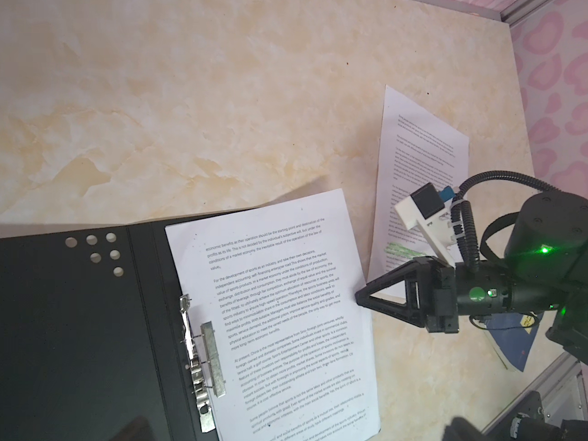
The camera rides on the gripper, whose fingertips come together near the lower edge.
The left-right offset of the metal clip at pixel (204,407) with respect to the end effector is 3.6 in to the left.
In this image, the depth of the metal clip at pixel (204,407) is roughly 12.2 in.
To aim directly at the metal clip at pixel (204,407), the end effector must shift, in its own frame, down.
